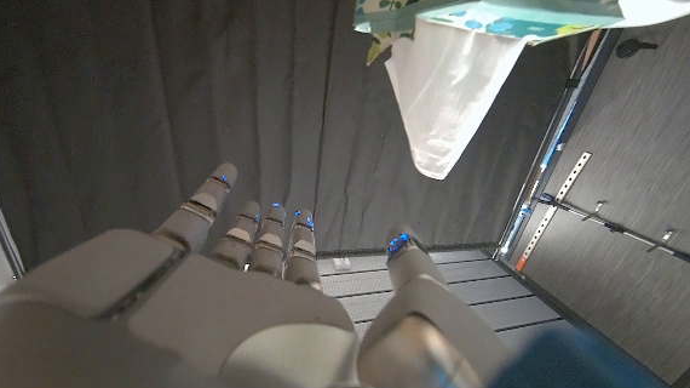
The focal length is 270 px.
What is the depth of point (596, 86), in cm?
165.9
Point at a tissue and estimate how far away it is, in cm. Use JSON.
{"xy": [448, 87], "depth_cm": 14.3}
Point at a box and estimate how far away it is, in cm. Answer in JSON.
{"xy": [486, 4], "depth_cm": 10.7}
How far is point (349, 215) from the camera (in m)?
0.840
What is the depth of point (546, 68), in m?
0.782
